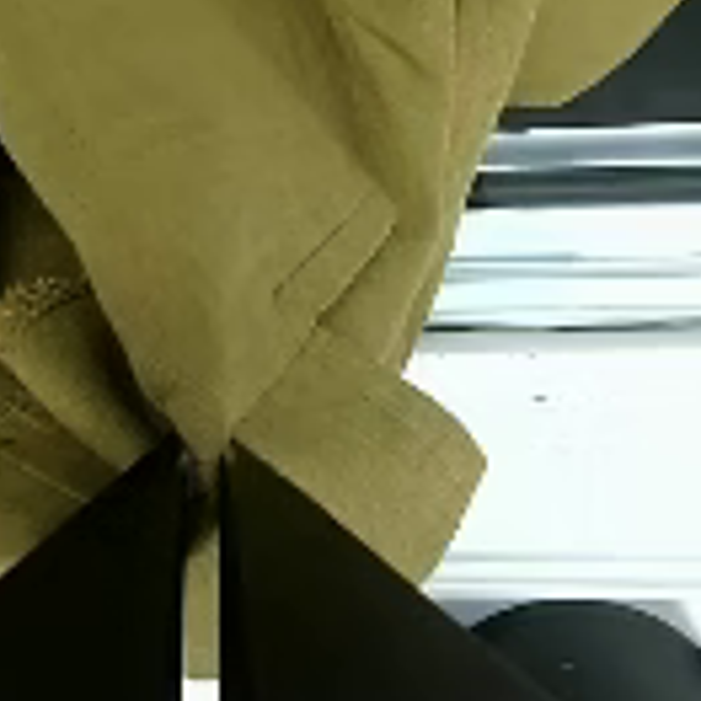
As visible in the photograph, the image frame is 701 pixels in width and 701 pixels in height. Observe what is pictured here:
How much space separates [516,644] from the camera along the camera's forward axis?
383 millimetres

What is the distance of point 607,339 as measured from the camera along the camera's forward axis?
37.6 centimetres

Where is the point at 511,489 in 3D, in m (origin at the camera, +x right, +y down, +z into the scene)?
(0.050, 0.044, 0.393)

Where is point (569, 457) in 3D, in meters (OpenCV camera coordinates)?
(0.067, 0.033, 0.389)

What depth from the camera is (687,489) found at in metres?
0.39

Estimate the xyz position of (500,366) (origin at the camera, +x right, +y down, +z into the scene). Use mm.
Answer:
(45, 5, 379)

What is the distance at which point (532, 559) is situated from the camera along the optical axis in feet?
1.31

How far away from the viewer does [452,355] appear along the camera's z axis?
379 millimetres

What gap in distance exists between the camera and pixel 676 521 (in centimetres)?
39.4

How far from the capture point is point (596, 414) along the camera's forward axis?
384 millimetres

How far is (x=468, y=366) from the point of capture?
1.246 ft

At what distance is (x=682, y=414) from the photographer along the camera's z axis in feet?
1.26
